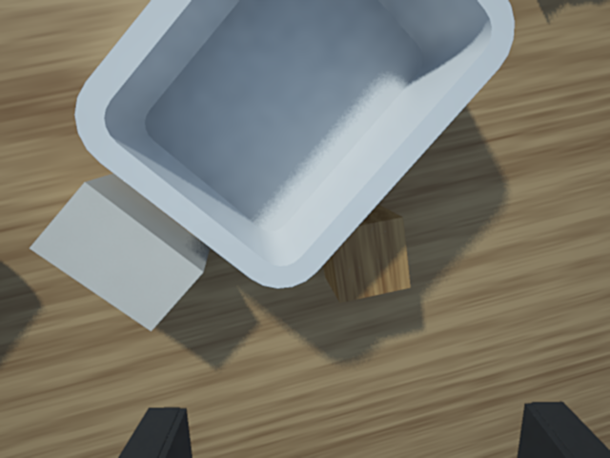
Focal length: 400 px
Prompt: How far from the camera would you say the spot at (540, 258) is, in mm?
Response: Its depth is about 217 mm.

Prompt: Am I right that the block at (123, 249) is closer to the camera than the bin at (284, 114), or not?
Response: yes

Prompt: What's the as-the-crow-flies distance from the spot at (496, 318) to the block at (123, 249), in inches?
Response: My estimate is 7.5 in.

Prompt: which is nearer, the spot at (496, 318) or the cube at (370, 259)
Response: The cube at (370, 259), it seems.

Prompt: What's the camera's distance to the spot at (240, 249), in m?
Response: I'd estimate 0.135 m.

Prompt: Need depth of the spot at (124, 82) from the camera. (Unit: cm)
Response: The depth is 11.8 cm.

